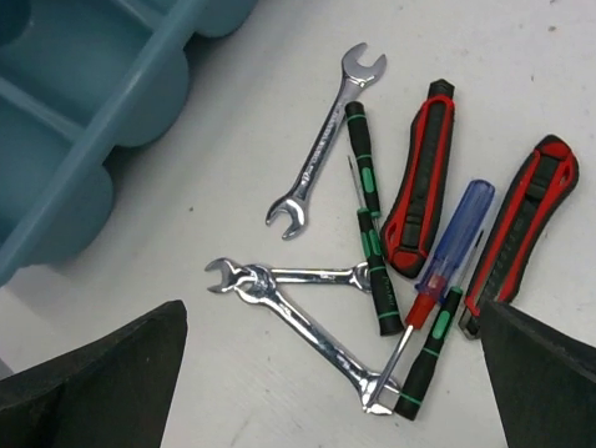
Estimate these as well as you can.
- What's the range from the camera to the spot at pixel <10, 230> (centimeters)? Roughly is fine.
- I'd estimate 46 centimeters.
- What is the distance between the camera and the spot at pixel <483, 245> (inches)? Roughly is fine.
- About 14 inches from the camera.
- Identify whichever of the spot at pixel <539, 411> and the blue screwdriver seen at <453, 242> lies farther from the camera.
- Farther: the blue screwdriver seen at <453, 242>
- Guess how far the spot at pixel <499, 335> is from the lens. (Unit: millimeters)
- It's 127 millimeters away.
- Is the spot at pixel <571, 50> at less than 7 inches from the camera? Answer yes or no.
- no
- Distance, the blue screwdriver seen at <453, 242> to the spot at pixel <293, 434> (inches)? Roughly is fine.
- Somewhere around 7 inches.
